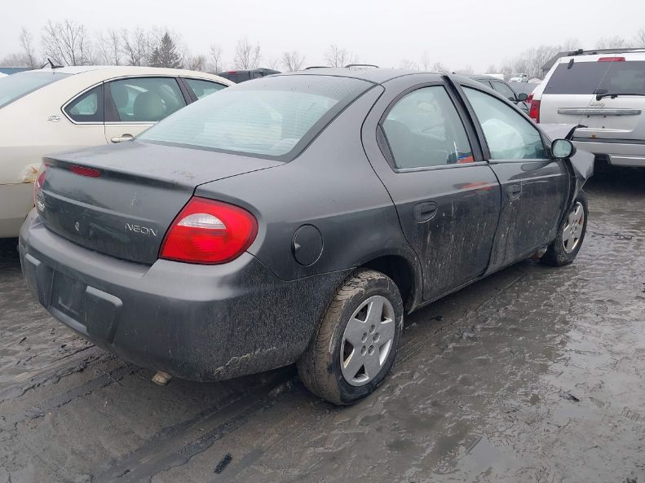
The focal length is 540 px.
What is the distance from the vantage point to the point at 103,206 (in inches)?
88.4

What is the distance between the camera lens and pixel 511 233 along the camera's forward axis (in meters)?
3.59

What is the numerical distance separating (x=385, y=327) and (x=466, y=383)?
559 mm

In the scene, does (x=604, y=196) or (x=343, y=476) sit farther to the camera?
(x=604, y=196)

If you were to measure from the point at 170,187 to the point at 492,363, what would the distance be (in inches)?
79.3

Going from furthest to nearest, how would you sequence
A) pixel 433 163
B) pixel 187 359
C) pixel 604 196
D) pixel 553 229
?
pixel 604 196 → pixel 553 229 → pixel 433 163 → pixel 187 359

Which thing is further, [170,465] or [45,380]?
[45,380]

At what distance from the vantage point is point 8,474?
213cm

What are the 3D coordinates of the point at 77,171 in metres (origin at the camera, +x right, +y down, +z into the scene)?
(-1.09, -0.31, 2.42)

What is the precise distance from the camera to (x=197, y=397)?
2679mm

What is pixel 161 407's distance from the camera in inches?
102

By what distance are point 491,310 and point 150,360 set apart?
2.47 metres

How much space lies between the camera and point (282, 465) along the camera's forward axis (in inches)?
87.4

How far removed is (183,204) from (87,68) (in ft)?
11.5

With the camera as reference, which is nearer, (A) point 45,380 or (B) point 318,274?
(B) point 318,274

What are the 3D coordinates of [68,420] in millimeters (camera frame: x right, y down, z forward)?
(-1163, 823, 2477)

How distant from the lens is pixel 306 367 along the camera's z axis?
8.05 ft

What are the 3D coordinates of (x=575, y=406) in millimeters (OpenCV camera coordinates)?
(1229, 801, 2643)

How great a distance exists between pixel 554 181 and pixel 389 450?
8.33ft

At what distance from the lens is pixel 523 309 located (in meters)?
3.77

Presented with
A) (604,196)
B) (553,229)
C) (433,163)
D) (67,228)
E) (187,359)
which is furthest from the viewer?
(604,196)

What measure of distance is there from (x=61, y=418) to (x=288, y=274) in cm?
131

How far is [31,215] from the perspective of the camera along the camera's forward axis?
283 centimetres
